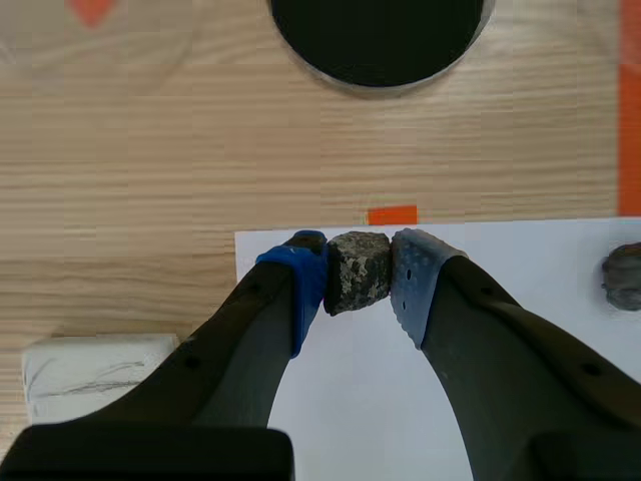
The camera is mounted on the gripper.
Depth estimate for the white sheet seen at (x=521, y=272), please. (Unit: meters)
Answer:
0.160 meters
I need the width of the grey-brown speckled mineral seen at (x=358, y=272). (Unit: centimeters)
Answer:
2.4 centimeters
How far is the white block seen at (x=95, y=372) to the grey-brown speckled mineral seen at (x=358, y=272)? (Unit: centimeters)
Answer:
11.1 centimeters
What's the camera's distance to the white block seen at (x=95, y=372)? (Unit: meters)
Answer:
0.154 meters
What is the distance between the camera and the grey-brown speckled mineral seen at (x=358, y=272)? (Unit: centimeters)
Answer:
13.8 centimeters
